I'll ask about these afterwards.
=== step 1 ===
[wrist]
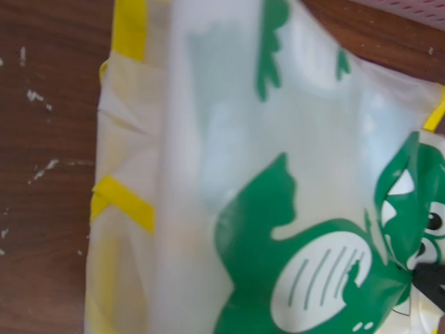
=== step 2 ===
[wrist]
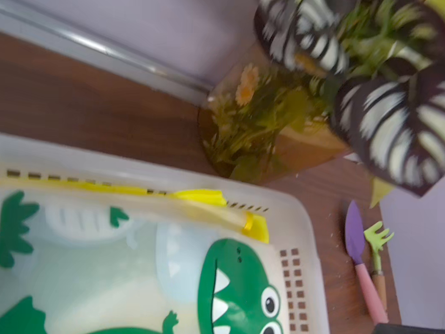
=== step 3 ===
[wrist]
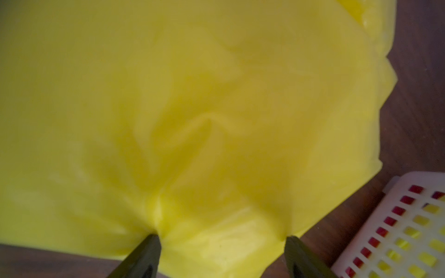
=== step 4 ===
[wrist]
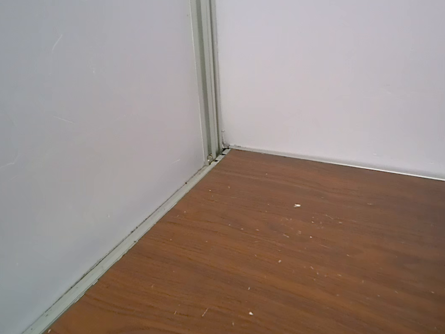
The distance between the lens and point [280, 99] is 20.7 in.
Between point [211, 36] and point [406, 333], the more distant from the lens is point [211, 36].
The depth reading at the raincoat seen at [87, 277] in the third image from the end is 5.8 in.
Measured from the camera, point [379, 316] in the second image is 18.9 in away.
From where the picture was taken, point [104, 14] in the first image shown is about 5.8 in away.
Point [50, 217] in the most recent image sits 12.0 in from the camera.
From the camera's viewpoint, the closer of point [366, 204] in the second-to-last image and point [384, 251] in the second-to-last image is point [384, 251] in the second-to-last image.
